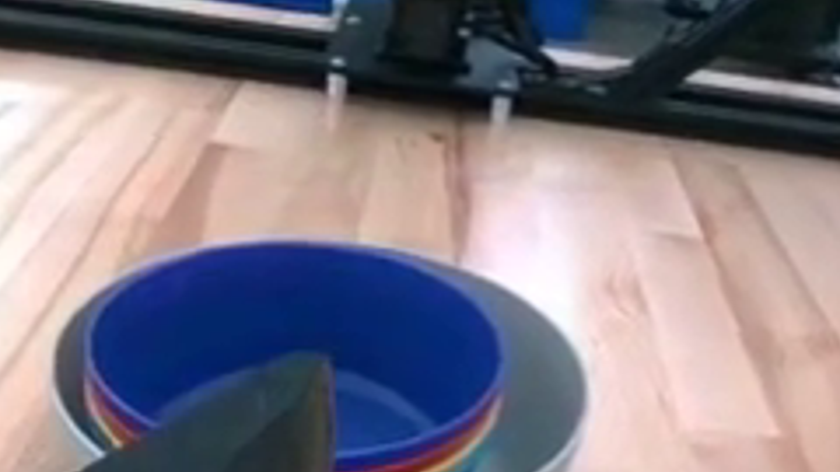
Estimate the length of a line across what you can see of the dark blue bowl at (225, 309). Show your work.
True span ≈ 12.4 cm
Edge pixels: (98, 305), (498, 389)
Apparent span = √((498 - 98)² + (389 - 305)²) = 409 px
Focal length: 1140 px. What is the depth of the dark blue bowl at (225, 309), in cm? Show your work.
Depth = focal length × true span / apparent span = 1140 × 12.4 / 409 = 34.6 cm
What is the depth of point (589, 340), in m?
0.501
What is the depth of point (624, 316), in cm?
52.7
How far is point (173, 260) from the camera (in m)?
0.366
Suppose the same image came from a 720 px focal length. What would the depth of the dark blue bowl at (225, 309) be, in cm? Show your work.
Depth = focal length × true span / apparent span = 720 × 12.4 / 409 = 21.8 cm
